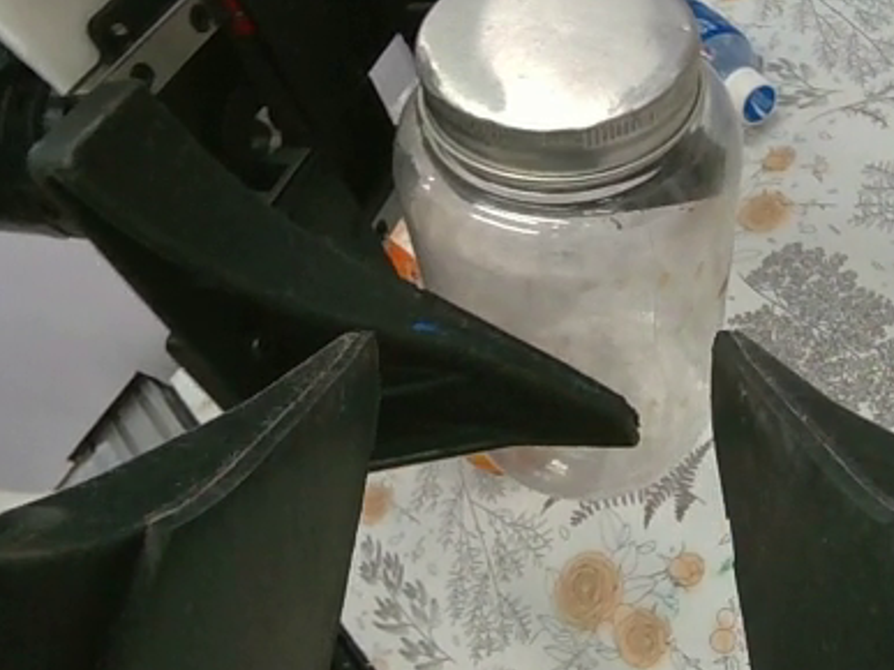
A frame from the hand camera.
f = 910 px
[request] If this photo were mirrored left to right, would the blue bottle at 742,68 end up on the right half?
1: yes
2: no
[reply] 2: no
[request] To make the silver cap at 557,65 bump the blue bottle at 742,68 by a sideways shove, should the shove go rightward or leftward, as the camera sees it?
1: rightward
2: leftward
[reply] 1: rightward
